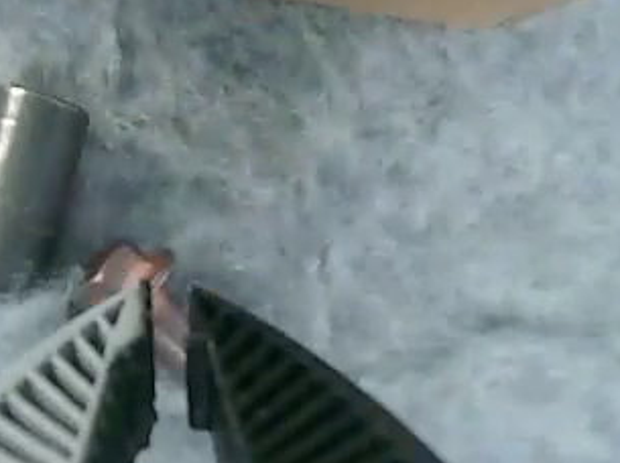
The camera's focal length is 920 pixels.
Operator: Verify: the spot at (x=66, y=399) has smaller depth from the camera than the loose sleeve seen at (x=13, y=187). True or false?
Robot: True.
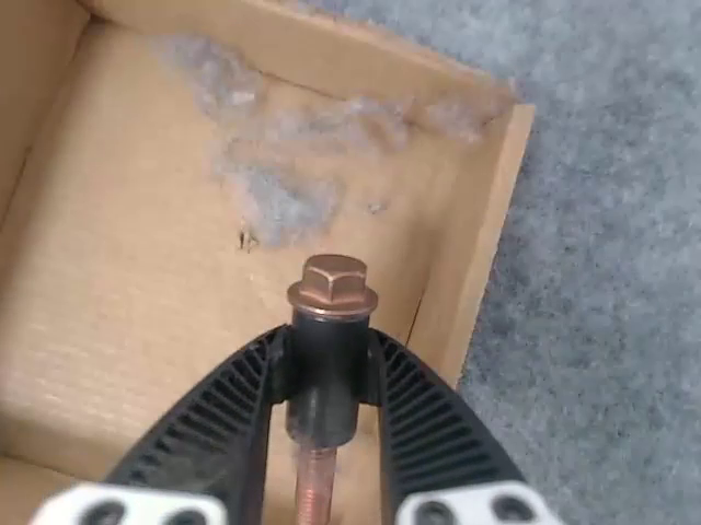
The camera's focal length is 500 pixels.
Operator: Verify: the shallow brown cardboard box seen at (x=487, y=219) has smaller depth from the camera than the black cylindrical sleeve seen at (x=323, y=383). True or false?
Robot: False.
